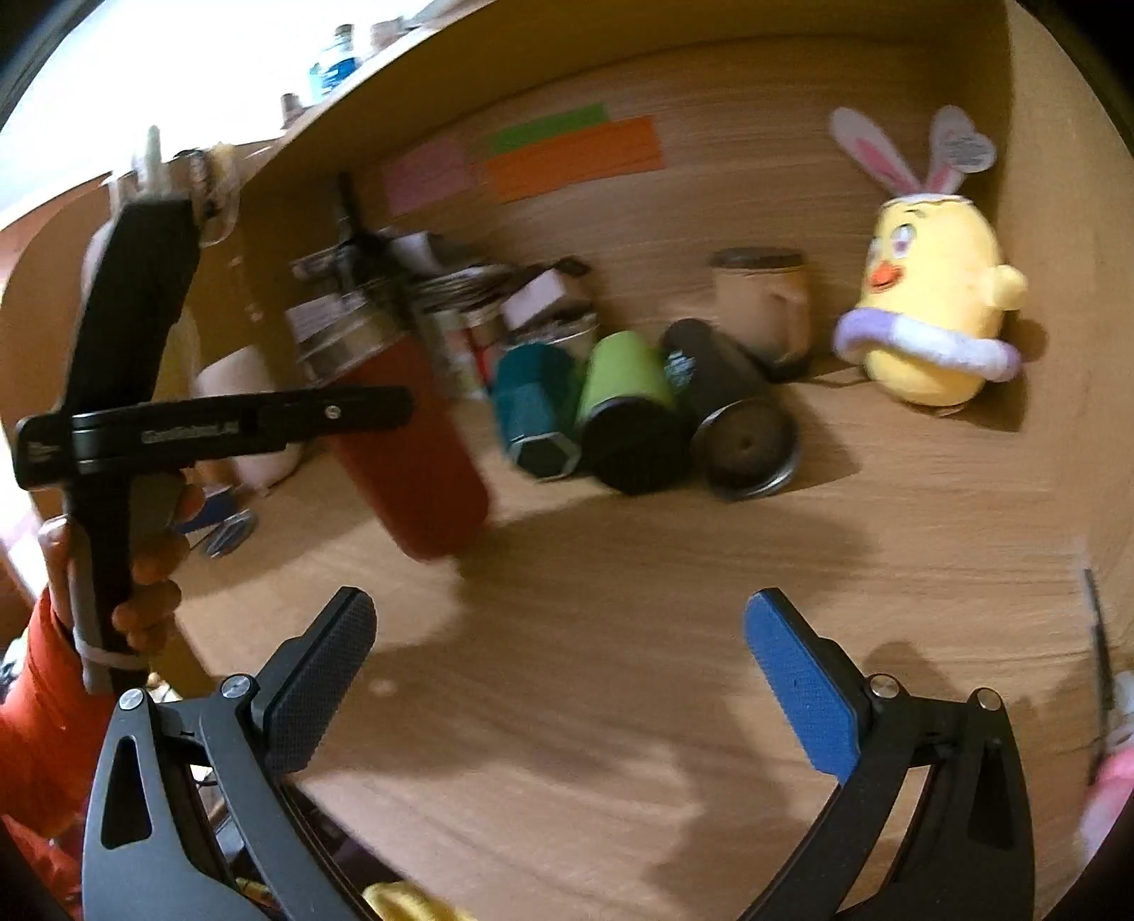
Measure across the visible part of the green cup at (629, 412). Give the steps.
Physical size ≈ 5.7 cm
Edge pixels: (578, 418), (677, 408)
Size in pixels = √((677 − 578)² + (418 − 408)²) = 100 px
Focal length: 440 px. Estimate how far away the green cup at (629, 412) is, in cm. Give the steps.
Depth = focal length × physical size ÷ size in pixels = 440 × 5.7 ÷ 100 = 25.1 cm
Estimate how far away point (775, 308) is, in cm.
31.6
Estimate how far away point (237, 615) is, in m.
0.240
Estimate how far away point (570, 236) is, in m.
0.456
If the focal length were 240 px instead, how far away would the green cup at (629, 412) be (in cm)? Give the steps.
Depth = focal length × physical size ÷ size in pixels = 240 × 5.7 ÷ 100 = 13.7 cm
